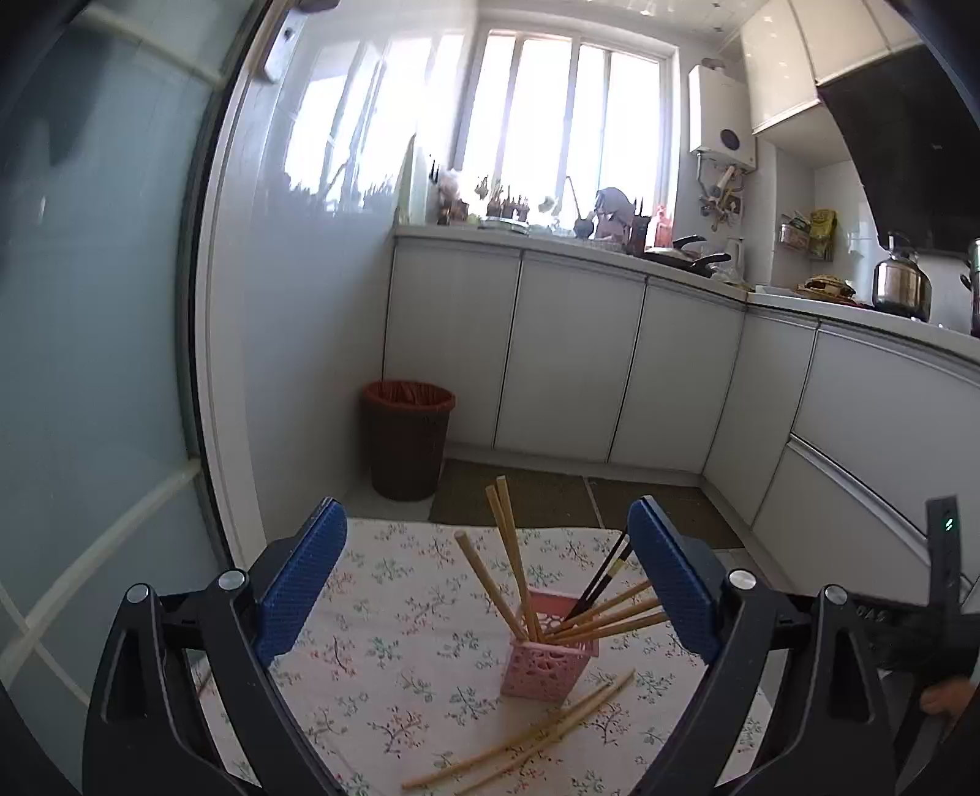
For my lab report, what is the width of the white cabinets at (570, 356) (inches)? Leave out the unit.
15.3
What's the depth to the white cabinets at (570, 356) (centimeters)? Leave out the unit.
115.8
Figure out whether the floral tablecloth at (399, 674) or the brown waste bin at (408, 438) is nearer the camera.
floral tablecloth
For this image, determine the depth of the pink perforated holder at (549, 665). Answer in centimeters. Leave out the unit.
26.8
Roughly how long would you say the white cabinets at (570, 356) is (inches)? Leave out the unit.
23.9
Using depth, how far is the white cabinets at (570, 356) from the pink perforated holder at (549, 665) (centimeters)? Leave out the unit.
98.3
